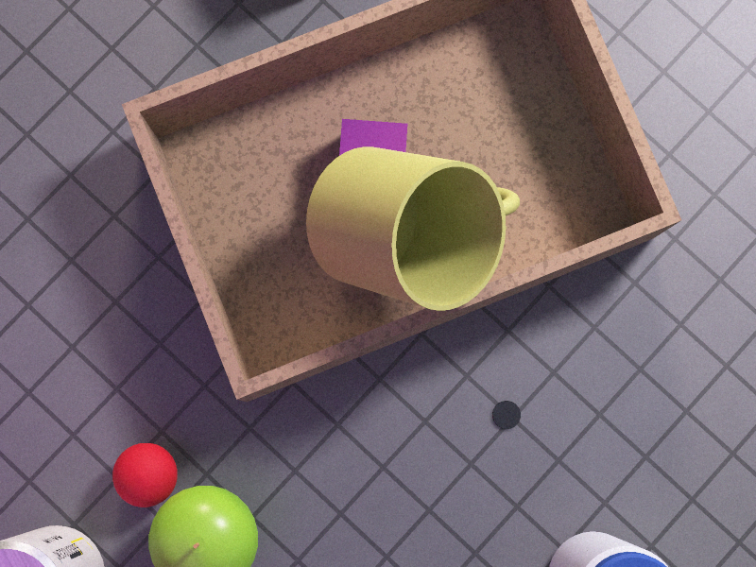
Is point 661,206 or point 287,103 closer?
point 661,206

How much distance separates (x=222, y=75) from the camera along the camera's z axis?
789 millimetres

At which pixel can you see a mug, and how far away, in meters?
[430,231], 0.807 meters

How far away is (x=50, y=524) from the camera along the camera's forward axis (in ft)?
2.719

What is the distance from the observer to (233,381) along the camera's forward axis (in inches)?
30.20

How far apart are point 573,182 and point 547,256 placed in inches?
2.15

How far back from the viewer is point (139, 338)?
33.23 inches

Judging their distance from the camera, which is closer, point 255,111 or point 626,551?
point 626,551

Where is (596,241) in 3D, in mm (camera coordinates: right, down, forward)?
(137, -26, 781)

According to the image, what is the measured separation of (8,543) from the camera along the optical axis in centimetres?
71.0

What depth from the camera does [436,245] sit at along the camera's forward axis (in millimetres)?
800

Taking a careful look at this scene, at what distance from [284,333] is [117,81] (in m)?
0.211

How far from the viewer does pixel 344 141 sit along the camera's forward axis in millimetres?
815

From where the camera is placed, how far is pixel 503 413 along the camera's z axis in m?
0.840

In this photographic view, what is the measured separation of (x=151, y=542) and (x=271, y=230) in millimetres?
222

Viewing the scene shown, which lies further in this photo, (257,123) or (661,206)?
(257,123)

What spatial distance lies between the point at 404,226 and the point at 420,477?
0.170 meters

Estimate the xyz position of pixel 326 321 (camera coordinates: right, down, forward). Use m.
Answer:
(-0.035, 0.026, 0.845)
